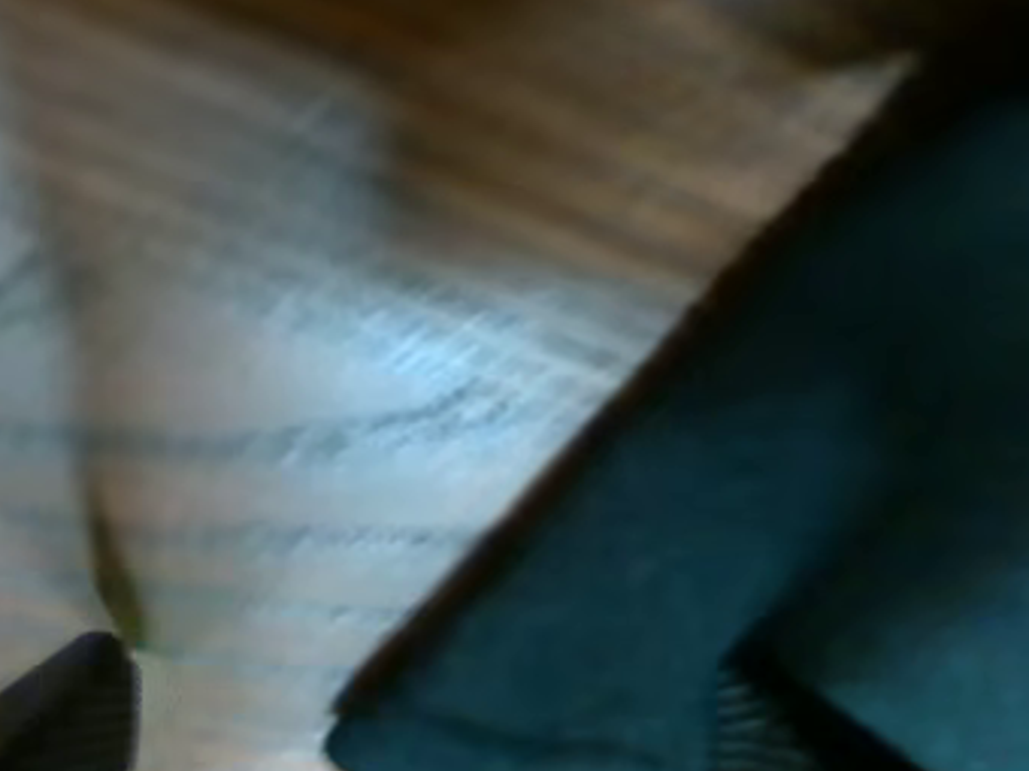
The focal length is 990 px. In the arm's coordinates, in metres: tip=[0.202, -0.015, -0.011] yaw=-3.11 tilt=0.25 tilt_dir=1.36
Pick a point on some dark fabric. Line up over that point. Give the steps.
Dark fabric: pixel (994, 461)
Spot straight below the gripper: (423, 661)
Gap right in the picture ≈ 0.043 m
Gap up in the picture ≈ 0.034 m
Picture right, in the arm's axes = (cos(yaw), sin(yaw)) = (cos(-3.11), sin(-3.11)) = (-1.000, -0.032)
Picture up, in the arm's axes = (-sin(yaw), cos(yaw)) = (0.032, -1.000)
Move = gap right × picture right + gap up × picture up = 0.043 × (-1.000, -0.032) + 0.034 × (0.032, -1.000) = (-0.042, -0.035) m
Target = tip + move = (0.202, -0.015) + (-0.042, -0.035) = (0.160, -0.050) m
Length of the move = √((-0.042)² + (-0.035)²) = 0.055 m
Lined up to begin with (within 0.02 m)? 0.055 ≥ 0.02, so no
